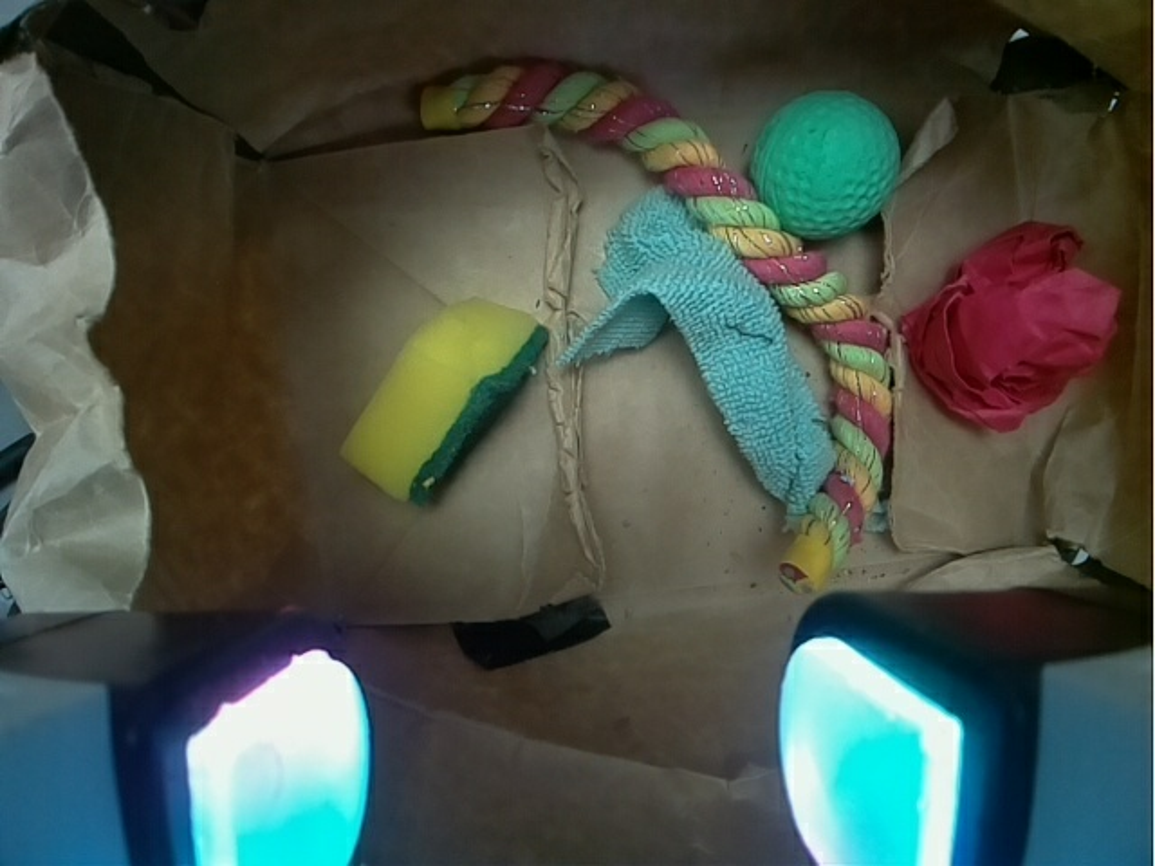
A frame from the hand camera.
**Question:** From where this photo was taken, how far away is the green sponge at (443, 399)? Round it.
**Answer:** That's 16 cm.

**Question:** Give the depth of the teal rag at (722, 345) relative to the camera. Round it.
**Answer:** The camera is 17 cm from the teal rag at (722, 345).

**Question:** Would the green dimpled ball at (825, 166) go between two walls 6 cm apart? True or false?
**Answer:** true

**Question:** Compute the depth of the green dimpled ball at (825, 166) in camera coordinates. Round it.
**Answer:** 16 cm, roughly.

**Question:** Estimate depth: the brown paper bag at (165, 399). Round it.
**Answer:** It's roughly 15 cm from the lens.

